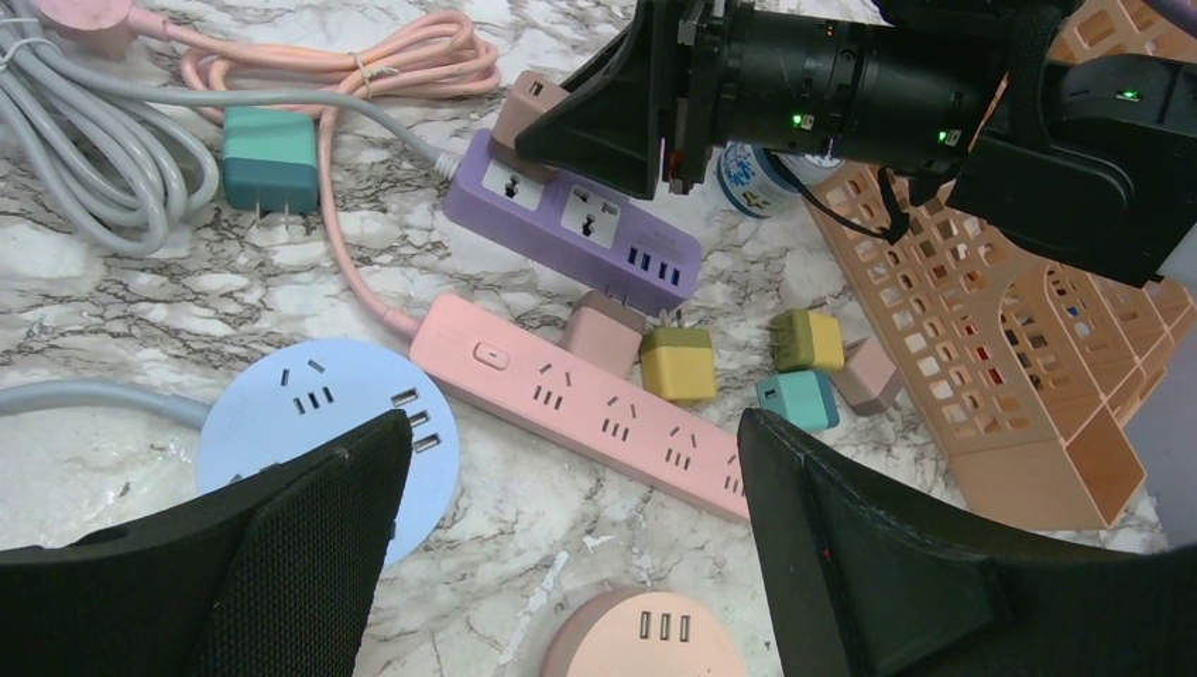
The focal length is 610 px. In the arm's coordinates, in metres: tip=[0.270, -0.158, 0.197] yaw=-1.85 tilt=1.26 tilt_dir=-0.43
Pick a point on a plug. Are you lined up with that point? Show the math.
Plug: at (604, 330)
Spot straight below the gripper: (434, 493)
Offset right in the image ~ 0.089 m
Offset up in the image ~ 0.096 m
Image right, in the arm's axes = (cos(yaw), sin(yaw)) = (cos(-1.85), sin(-1.85)) = (-0.276, -0.961)
Image up, in the arm's axes = (-sin(yaw), cos(yaw)) = (0.961, -0.276)
Move = offset right * image right + offset up * image up = 0.089 * (-0.276, -0.961) + 0.096 * (0.961, -0.276) = (0.068, -0.112) m
Target = tip + move = (0.270, -0.158) + (0.068, -0.112) = (0.338, -0.270) m
Length of the move = sqrt(0.068**2 + (-0.112)**2) = 0.131 m
Lined up (within 0.02 m)? 0.131 >= 0.02, so no
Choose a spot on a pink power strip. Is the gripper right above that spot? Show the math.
Pink power strip: at (496, 367)
Spot straight below the gripper: (434, 493)
Offset right in the image ~ 0.024 m
Offset up in the image ~ 0.063 m
Image right, in the arm's axes = (cos(yaw), sin(yaw)) = (cos(-1.85), sin(-1.85)) = (-0.276, -0.961)
Image up, in the arm's axes = (-sin(yaw), cos(yaw)) = (0.961, -0.276)
Move = offset right * image right + offset up * image up = 0.024 * (-0.276, -0.961) + 0.063 * (0.961, -0.276) = (0.054, -0.040) m
Target = tip + move = (0.270, -0.158) + (0.054, -0.040) = (0.324, -0.198) m
Length of the move = sqrt(0.054**2 + (-0.040)**2) = 0.067 m
Lined up (within 0.02 m)? 0.067 >= 0.02, so no
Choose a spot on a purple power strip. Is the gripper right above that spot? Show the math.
Purple power strip: at (566, 222)
Spot straight below the gripper: (434, 493)
Offset right in the image ~ 0.061 m
Offset up in the image ~ 0.158 m
Image right, in the arm's axes = (cos(yaw), sin(yaw)) = (cos(-1.85), sin(-1.85)) = (-0.276, -0.961)
Image up, in the arm's axes = (-sin(yaw), cos(yaw)) = (0.961, -0.276)
Move = offset right * image right + offset up * image up = 0.061 * (-0.276, -0.961) + 0.158 * (0.961, -0.276) = (0.135, -0.102) m
Target = tip + move = (0.270, -0.158) + (0.135, -0.102) = (0.405, -0.260) m
Length of the move = sqrt(0.135**2 + (-0.102)**2) = 0.169 m
Lined up (within 0.02 m)? 0.169 >= 0.02, so no
